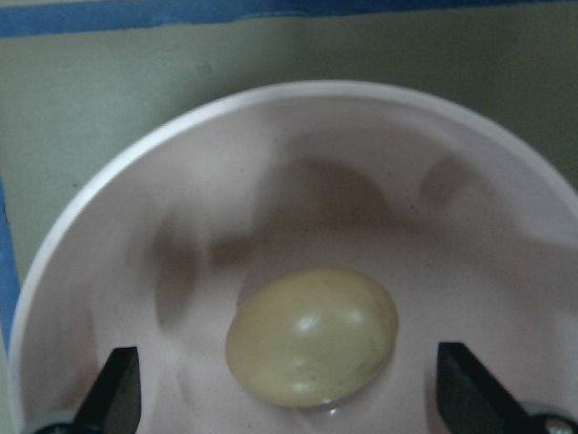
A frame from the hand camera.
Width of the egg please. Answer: About 2.2in
